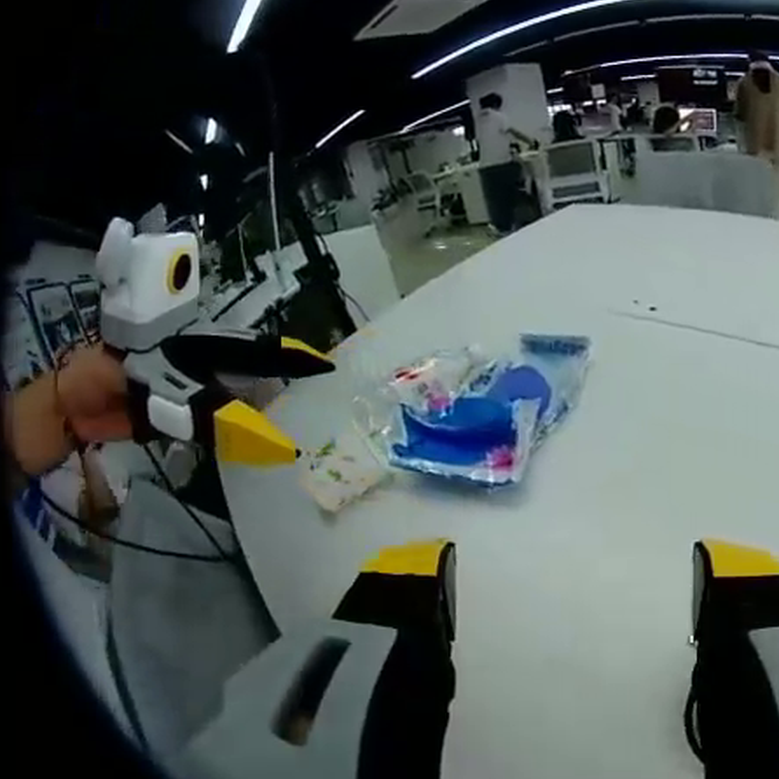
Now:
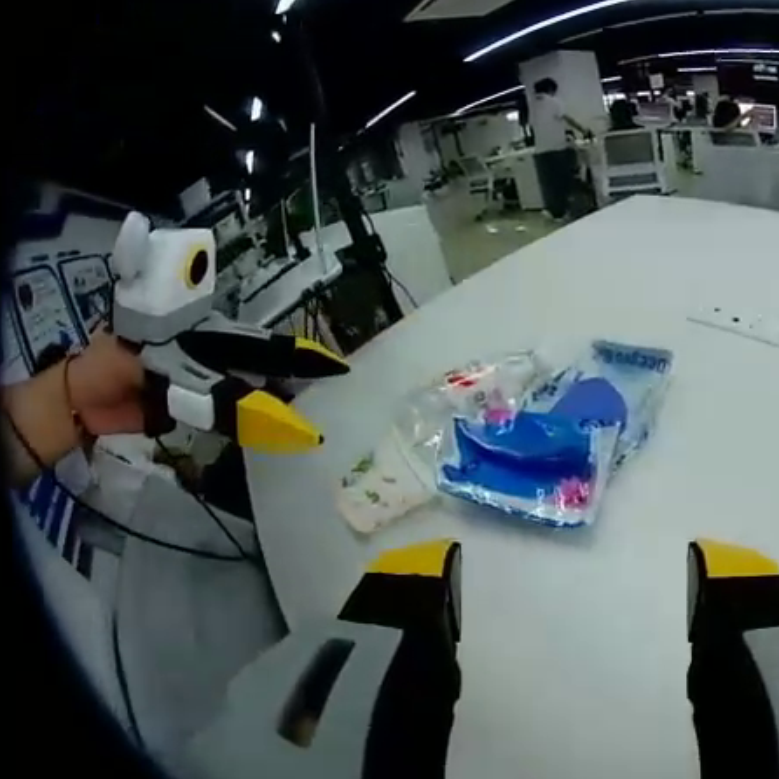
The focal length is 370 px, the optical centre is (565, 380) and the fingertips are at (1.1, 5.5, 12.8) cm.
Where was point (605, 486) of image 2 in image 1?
[530, 452]
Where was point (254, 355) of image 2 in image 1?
[240, 357]
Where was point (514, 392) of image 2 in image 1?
[453, 385]
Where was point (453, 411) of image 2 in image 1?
[400, 400]
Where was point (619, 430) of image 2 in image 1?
[540, 405]
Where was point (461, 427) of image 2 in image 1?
[407, 411]
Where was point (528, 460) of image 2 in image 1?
[463, 432]
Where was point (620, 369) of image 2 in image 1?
[545, 357]
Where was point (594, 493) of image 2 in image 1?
[518, 455]
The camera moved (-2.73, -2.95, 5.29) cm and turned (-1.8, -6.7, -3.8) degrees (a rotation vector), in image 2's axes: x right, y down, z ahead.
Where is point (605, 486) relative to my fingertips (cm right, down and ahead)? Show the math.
Match in image 1: (530, 452)
Lens distortion: small
Without the rotation = (530, 452) rotated by (1.8, 6.7, 3.8) degrees = (569, 439)
Shift in y = 439 - 486 = -47 px
Pixels from centre = 439 - 380 = 59 px
Depth = (focal length * move down - pixels from centre * move ahead) / shift = (370 * (-2.95) - 59 * 5.29) / (-47) = (-1091.5 - 312.11) / (-47) = -1403.61 / (-47) = 29.9 cm
Right of the camera ~ 3.4 cm
Down from the camera ~ 8.9 cm
Offset = (right, down, depth) - fingertips = (3.4, 8.9, 29.9) - (1.1, 5.5, 12.8) = (2.3, 3.4, 17.1) cm
If I closed now, would that point be between the fingertips? no
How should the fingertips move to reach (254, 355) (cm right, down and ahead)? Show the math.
Match in image 1: (240, 357)
Lens distortion: too large to triangulate
Depth ~ 19.6 cm
Right of the camera ~ -22.6 cm
Down from the camera ~ -1.8 cm
Offset = (right, down, depth) - fingertips = (-22.6, -1.8, 19.6) - (1.1, 5.5, 12.8) = (-23.7, -7.3, 6.8) cm
If I closed now, would that point be between the fingertips? no
